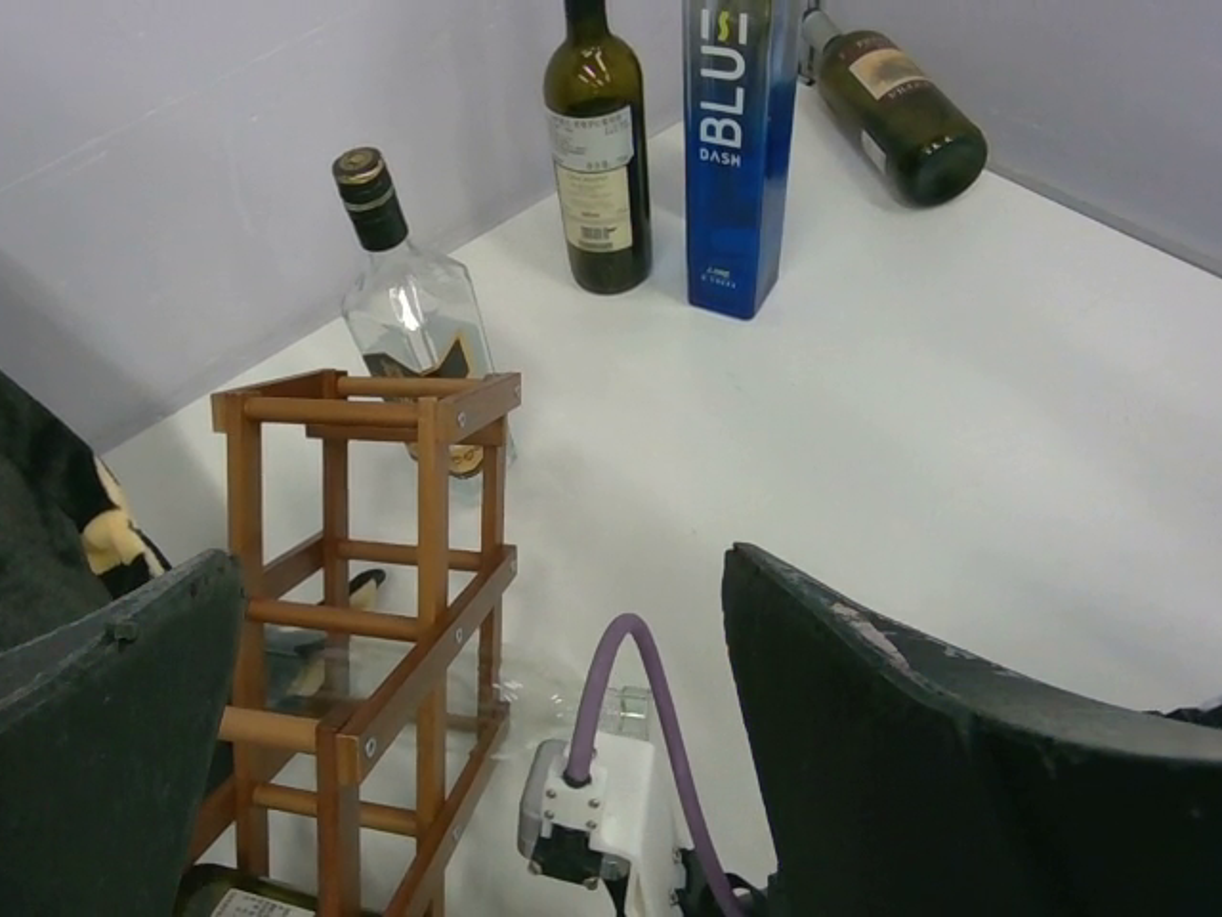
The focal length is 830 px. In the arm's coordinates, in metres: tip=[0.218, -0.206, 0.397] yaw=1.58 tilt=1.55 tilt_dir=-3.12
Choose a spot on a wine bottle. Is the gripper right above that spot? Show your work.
Wine bottle: at (413, 316)
Spot straight below the gripper: (579, 820)
Error right in the image ~ -0.080 m
Error up in the image ~ 0.293 m
Image right, in the arm's axes = (cos(yaw), sin(yaw)) = (cos(1.58), sin(1.58)) = (-0.009, 1.000)
Image up, in the arm's axes = (-sin(yaw), cos(yaw)) = (-1.000, -0.009)
Move = error right * image right + error up * image up = -0.080 * (-0.009, 1.000) + 0.293 * (-1.000, -0.009) = (-0.292, -0.083) m
New position = tip + move = (0.218, -0.206) + (-0.292, -0.083) = (-0.074, -0.289) m
Distance to move = sqrt((-0.292)**2 + (-0.083)**2) = 0.304 m
Lined up (within 0.02 m)? 0.304 >= 0.02, so no
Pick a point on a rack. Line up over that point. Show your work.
Rack: at (434, 415)
Spot straight below the gripper: (579, 820)
Error right in the image ~ -0.051 m
Error up in the image ~ 0.170 m
Image right, in the arm's axes = (cos(yaw), sin(yaw)) = (cos(1.58), sin(1.58)) = (-0.009, 1.000)
Image up, in the arm's axes = (-sin(yaw), cos(yaw)) = (-1.000, -0.009)
Move = error right * image right + error up * image up = -0.051 * (-0.009, 1.000) + 0.170 * (-1.000, -0.009) = (-0.170, -0.053) m
New position = tip + move = (0.218, -0.206) + (-0.170, -0.053) = (0.048, -0.259) m
Distance to move = sqrt((-0.170)**2 + (-0.053)**2) = 0.178 m
Lined up to begin with (within 0.02 m)? 0.178 >= 0.02, so no
